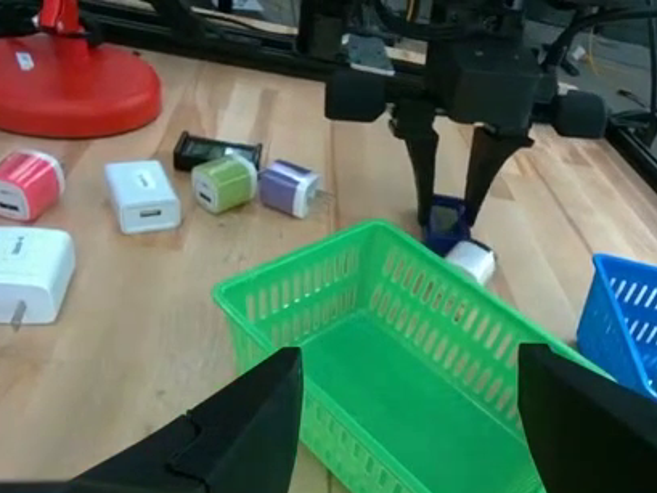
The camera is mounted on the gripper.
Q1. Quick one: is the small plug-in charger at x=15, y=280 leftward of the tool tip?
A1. yes

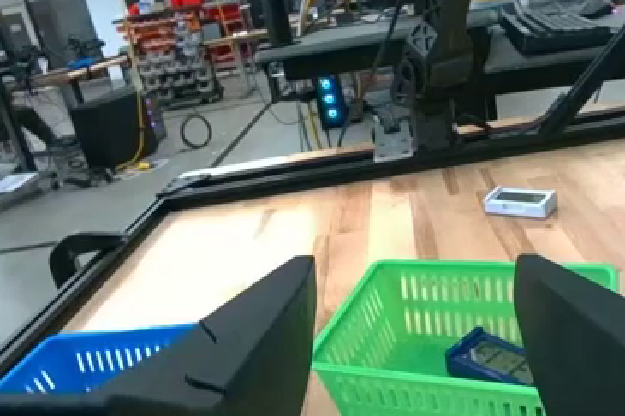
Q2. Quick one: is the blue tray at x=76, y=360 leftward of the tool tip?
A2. yes

